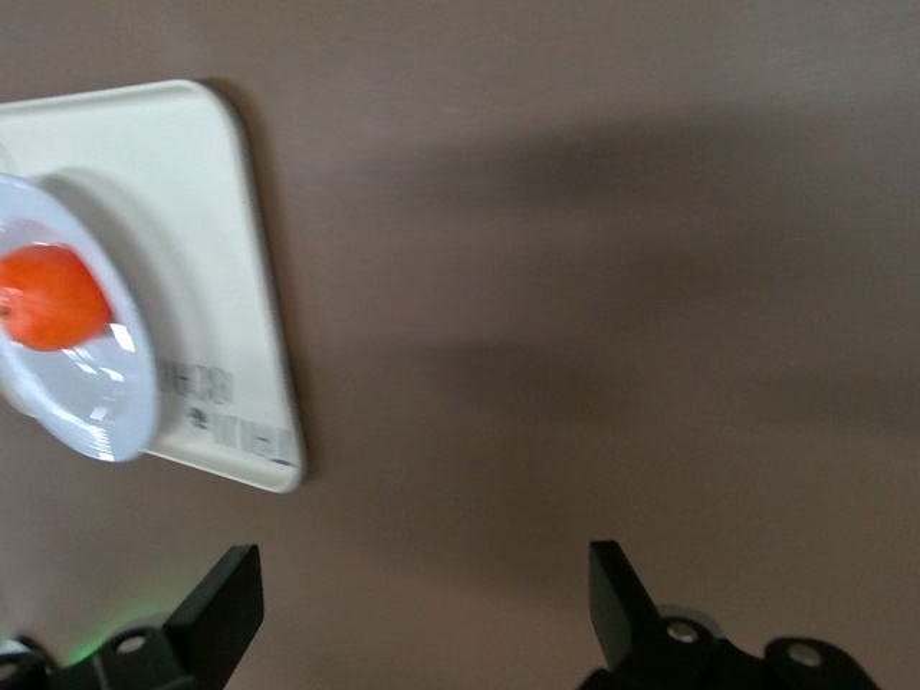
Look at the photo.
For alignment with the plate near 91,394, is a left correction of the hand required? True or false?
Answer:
True
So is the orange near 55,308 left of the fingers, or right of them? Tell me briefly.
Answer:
Left, I think.
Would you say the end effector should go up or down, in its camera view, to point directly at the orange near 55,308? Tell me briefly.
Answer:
Move up in the image.
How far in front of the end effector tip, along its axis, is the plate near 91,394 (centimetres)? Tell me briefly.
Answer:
32.0cm forward.
